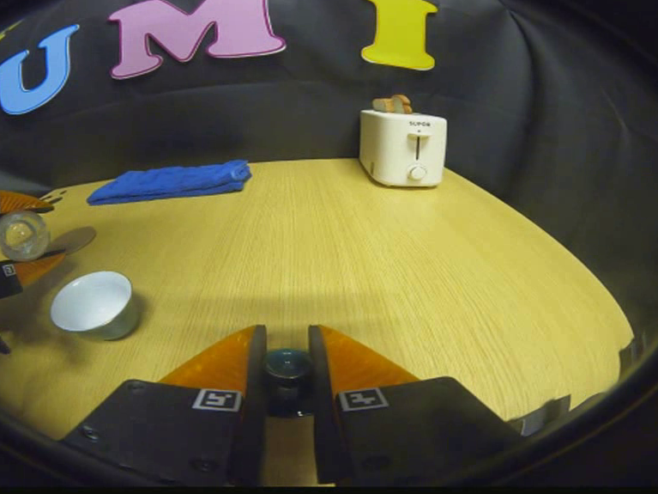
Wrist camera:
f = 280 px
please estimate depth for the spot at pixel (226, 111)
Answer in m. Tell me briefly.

The spot at pixel (226, 111) is at a depth of 0.50m.

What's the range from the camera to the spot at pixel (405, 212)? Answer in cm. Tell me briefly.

In camera coordinates, the spot at pixel (405, 212) has a depth of 39cm.

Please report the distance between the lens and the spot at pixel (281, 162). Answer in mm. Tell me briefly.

The spot at pixel (281, 162) appears at a camera distance of 621mm.

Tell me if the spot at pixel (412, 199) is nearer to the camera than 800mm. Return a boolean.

True

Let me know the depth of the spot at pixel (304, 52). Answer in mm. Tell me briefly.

Relative to the camera, the spot at pixel (304, 52) sits at a depth of 438mm.

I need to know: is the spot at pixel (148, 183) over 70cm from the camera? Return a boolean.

False

